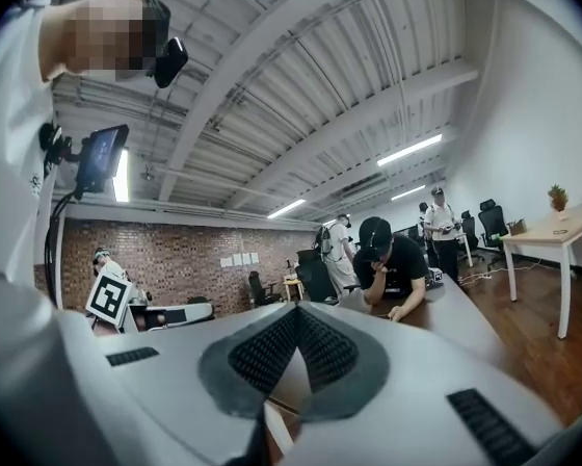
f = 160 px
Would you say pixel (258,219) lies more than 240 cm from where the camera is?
Yep.

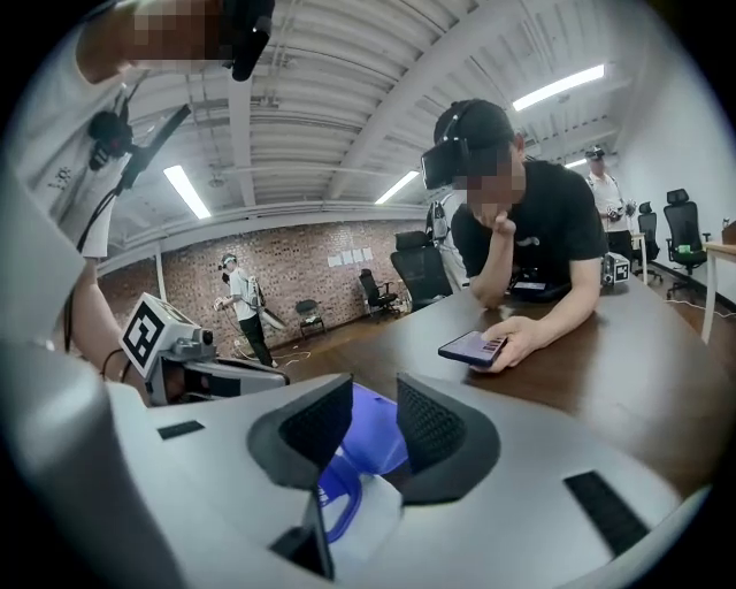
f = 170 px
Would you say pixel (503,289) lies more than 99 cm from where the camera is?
Nope.

